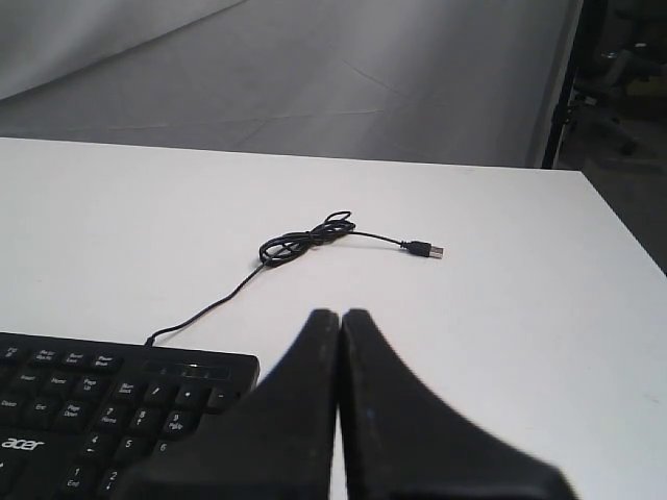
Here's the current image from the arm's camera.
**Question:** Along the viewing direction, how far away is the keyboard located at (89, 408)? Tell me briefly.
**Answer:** Roughly 11.9 in.

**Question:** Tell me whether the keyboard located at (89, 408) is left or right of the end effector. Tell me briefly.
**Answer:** Left, that's it.

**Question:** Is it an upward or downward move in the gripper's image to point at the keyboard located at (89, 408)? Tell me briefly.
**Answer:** Should be down.

